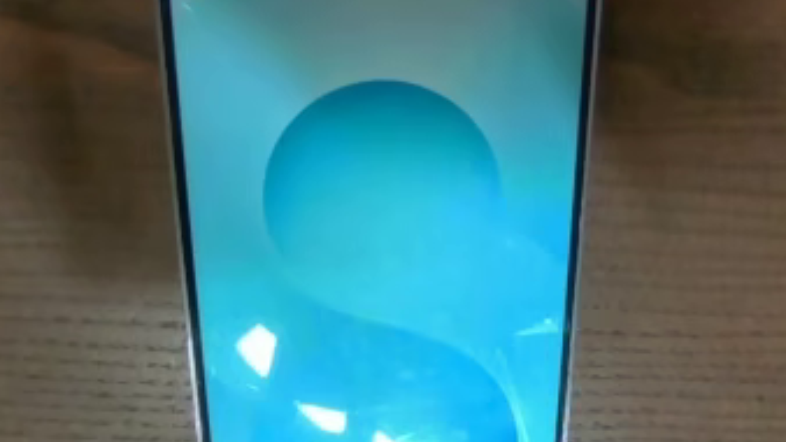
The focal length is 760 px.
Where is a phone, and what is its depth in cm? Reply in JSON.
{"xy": [382, 26], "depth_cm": 11.9}
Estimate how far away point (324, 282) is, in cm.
13.1
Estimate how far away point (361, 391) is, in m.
0.139
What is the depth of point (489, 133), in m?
0.125
